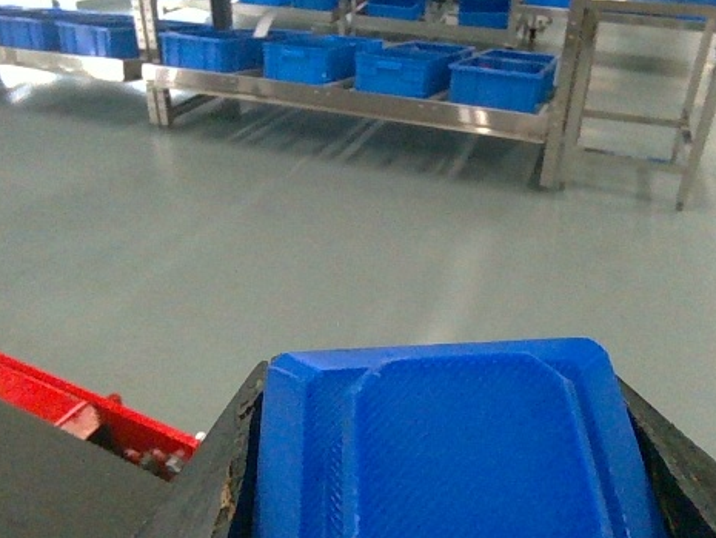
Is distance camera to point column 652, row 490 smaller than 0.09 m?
Yes
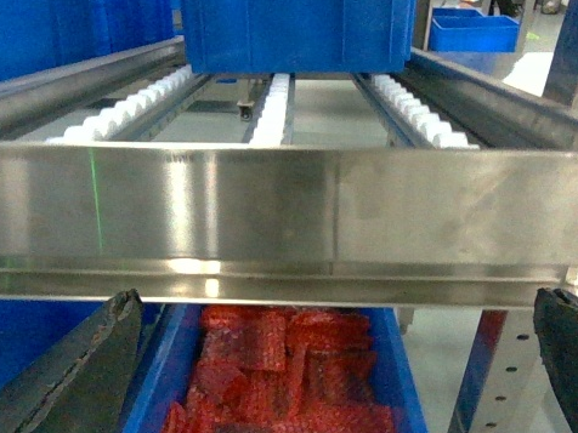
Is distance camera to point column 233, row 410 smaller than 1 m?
Yes
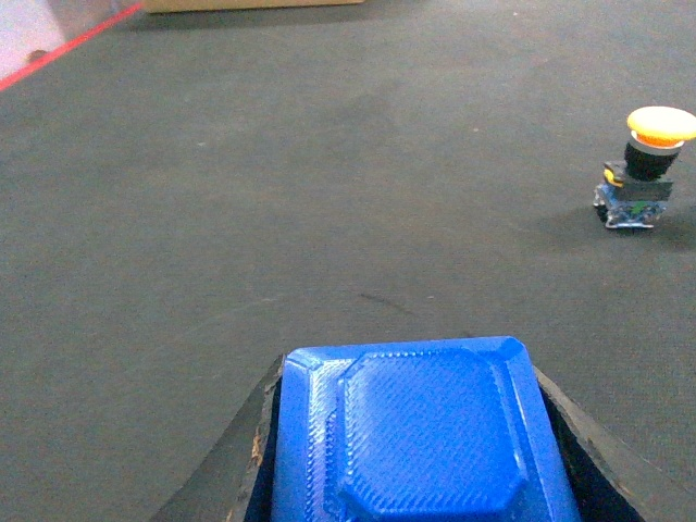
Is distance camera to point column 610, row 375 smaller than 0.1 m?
No
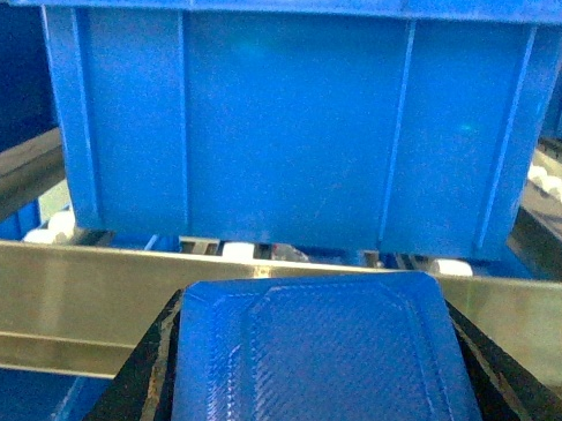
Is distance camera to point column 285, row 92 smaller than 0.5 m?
Yes
